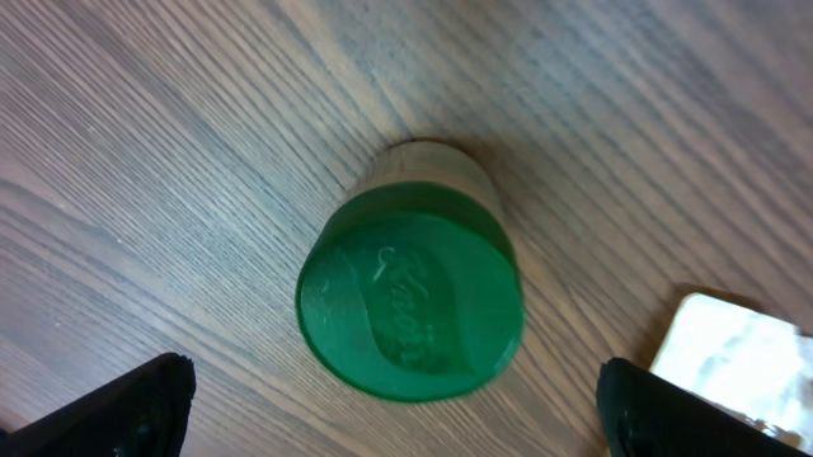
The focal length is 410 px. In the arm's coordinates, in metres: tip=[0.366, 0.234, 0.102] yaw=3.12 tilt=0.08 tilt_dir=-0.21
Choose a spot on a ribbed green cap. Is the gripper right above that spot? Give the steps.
Ribbed green cap: pixel (410, 297)
Spot straight below the gripper: (409, 321)
Error right in the image ≈ 0.000 m
Error up in the image ≈ 0.008 m
Image right, in the arm's axes = (cos(yaw), sin(yaw)) = (cos(3.12), sin(3.12)) = (-1.000, 0.022)
Image up, in the arm's axes = (-sin(yaw), cos(yaw)) = (-0.022, -1.000)
Move = error right × image right + error up × image up = 0.000 × (-1.000, 0.022) + 0.008 × (-0.022, -1.000) = (0.000, -0.008) m
Target = tip + move = (0.366, 0.234) + (0.000, -0.008) = (0.366, 0.226) m
Length of the move = √(0.000² + (-0.008)²) = 0.008 m
Lined up (within 0.02 m)? 0.008 < 0.02, so yes
